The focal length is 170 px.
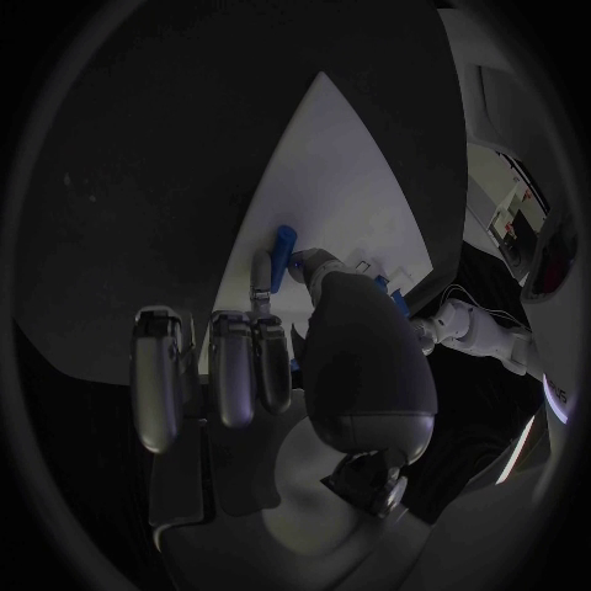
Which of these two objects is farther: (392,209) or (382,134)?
(392,209)

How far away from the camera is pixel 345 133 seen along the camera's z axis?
0.078m

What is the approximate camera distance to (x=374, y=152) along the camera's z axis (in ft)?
0.289

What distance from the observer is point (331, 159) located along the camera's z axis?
0.289 ft

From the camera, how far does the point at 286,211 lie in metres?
0.108

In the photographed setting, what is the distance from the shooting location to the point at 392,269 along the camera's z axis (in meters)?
0.206

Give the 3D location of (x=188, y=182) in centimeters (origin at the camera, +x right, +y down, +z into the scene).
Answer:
(-5.9, -5.2, 7.7)

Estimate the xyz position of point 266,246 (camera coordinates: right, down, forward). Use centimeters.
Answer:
(-1.9, -3.0, 12.5)

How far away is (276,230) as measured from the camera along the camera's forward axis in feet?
0.383

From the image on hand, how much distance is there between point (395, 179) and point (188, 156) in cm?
14.7

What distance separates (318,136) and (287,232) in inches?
2.18

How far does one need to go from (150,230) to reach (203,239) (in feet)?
0.129

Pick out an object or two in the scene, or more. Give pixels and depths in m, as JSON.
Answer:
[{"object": "bar", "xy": [282, 241], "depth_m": 0.115}]

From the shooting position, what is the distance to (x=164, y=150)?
59 millimetres

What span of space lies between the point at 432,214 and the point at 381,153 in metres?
0.128

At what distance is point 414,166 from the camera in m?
0.100

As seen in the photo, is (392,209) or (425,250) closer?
(392,209)

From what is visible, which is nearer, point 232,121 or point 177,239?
point 232,121
